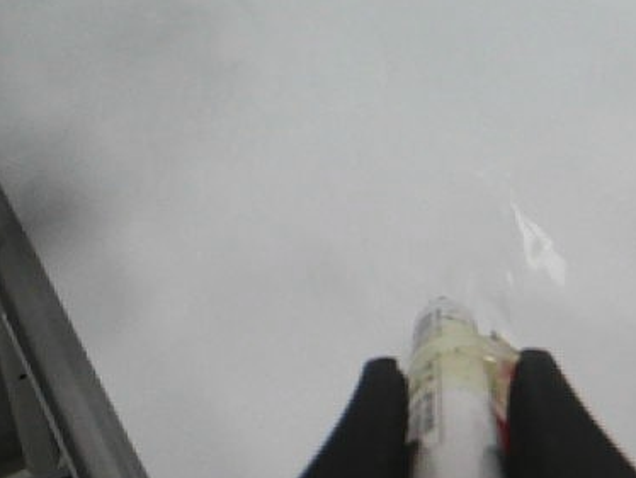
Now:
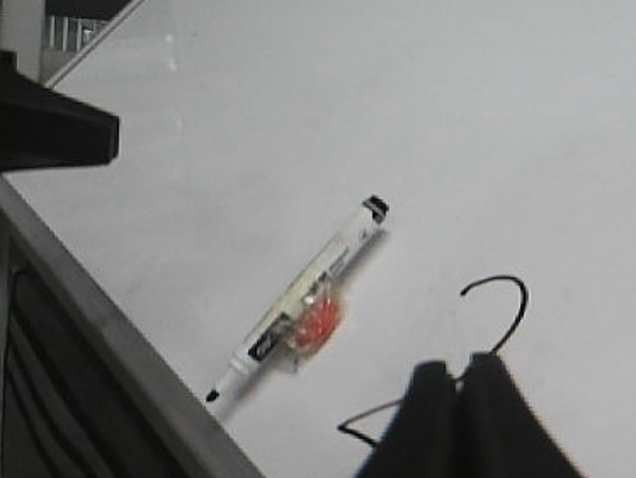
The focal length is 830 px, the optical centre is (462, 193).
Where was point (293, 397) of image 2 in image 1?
[239, 429]
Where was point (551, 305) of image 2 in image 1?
[635, 371]
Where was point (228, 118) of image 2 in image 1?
out of view
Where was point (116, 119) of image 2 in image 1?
out of view
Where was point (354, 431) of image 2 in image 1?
out of view
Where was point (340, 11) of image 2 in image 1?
out of view
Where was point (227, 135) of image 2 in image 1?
out of view
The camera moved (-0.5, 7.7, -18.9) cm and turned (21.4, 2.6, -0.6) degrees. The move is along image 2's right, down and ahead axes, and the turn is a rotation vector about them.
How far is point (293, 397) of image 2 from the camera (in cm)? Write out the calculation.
Same point in image 1: (239, 429)
Lens distortion: small
Without the rotation = (239, 429) rotated by (-21.4, -2.6, 0.6) degrees = (141, 829)
Shift in y = 829 - 397 = 432 px
Pixels from centre = 829 - 193 = 636 px
Depth = (focal length * move down - pixels from centre * move ahead) / shift = (830 * 7.7 - 636 * (-18.9)) / 432 = (6391 - (-12020.4)) / 432 = 18411.4 / 432 = 42.6 cm
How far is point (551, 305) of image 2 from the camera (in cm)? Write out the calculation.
Same point in image 1: (635, 371)
Lens distortion: small
Without the rotation = (635, 371) rotated by (-21.4, -2.6, 0.6) degrees = (618, 741)
Shift in y = 741 - 305 = 436 px
Pixels from centre = 741 - 193 = 548 px
Depth = (focal length * move down - pixels from centre * move ahead) / shift = (830 * 7.7 - 548 * (-18.9)) / 436 = (6391 - (-10357.2)) / 436 = 16748.2 / 436 = 38.4 cm
